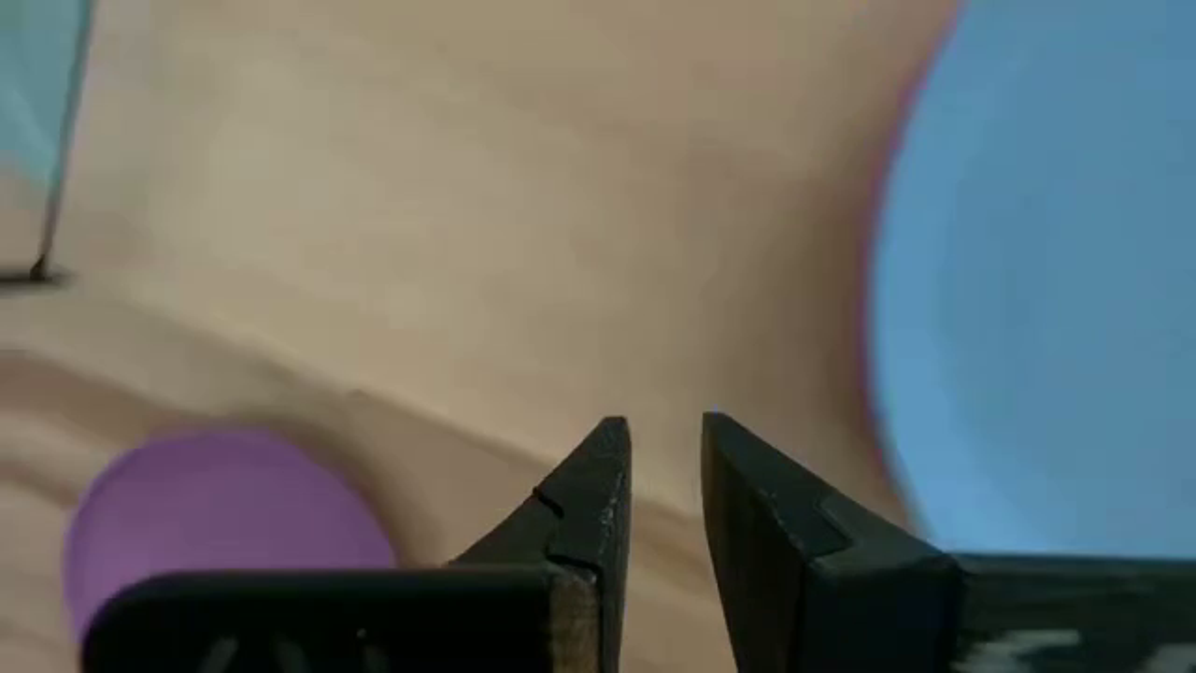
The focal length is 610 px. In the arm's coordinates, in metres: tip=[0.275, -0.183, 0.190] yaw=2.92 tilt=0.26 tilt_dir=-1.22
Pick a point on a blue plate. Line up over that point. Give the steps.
Blue plate: pixel (894, 223)
Going straight down, the gripper lands at: (679, 381)
Gap right in the image ≈ 0.048 m
Gap up in the image ≈ 0.041 m
Image right, in the arm's axes = (cos(yaw), sin(yaw)) = (cos(2.92), sin(2.92)) = (-0.976, 0.220)
Image up, in the arm's axes = (-sin(yaw), cos(yaw)) = (-0.220, -0.976)
Move = gap right × image right + gap up × image up = 0.048 × (-0.976, 0.220) + 0.041 × (-0.220, -0.976) = (-0.056, -0.029) m
New position = tip + move = (0.275, -0.183) + (-0.056, -0.029) = (0.219, -0.212) m
Distance to move = √((-0.056)² + (-0.029)²) = 0.063 m
Already lined up (within 0.02 m)? 0.063 ≥ 0.02, so no
